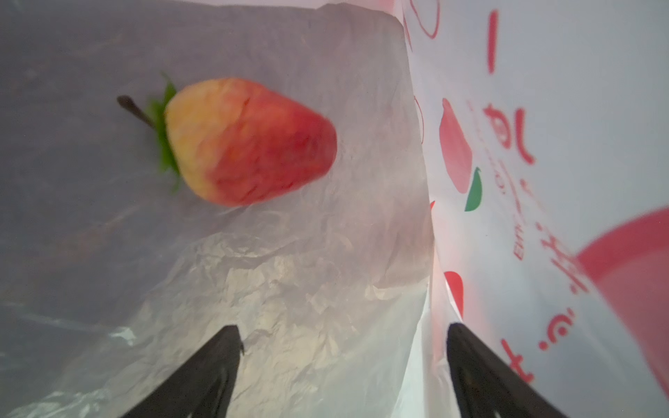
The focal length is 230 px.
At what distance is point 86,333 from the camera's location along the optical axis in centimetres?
9.6

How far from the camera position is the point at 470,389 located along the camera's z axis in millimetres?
81

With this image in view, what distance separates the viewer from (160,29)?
105 millimetres

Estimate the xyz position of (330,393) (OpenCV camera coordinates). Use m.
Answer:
(-0.005, 0.142, 0.190)

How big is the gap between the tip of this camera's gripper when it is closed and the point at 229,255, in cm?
7.4

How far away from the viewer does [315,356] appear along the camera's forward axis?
6.95 inches

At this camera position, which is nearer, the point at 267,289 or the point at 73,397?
the point at 73,397

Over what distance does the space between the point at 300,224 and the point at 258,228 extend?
0.095 feet

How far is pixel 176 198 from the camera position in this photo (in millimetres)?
113

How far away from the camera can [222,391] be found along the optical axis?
84mm

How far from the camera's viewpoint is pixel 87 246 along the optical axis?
0.095 metres

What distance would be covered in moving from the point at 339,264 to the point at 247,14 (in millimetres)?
162

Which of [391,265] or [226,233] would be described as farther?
[391,265]

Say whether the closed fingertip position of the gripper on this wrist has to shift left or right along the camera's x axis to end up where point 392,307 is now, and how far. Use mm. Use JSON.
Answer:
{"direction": "right", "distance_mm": 56}

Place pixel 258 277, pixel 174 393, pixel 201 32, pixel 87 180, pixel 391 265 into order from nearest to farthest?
1. pixel 174 393
2. pixel 87 180
3. pixel 201 32
4. pixel 258 277
5. pixel 391 265

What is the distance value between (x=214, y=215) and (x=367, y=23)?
0.580 feet

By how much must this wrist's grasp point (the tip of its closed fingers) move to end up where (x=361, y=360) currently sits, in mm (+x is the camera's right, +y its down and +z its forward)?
(22, 80, 117)

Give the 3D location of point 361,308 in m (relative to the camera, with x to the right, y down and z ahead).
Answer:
(0.022, 0.085, 0.208)

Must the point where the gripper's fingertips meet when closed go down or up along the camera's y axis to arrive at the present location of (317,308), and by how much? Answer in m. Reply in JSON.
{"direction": "down", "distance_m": 0.021}

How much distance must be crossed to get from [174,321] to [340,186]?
12.6 cm

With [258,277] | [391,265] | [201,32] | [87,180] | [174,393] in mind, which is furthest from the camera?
[391,265]

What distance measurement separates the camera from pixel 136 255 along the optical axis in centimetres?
10.5

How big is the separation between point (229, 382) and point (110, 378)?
0.200 ft

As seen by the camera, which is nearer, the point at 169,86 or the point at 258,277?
the point at 169,86

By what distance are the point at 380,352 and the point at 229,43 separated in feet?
0.859

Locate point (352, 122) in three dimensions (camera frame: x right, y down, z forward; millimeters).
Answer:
(12, -61, 182)

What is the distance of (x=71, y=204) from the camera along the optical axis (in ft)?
0.299
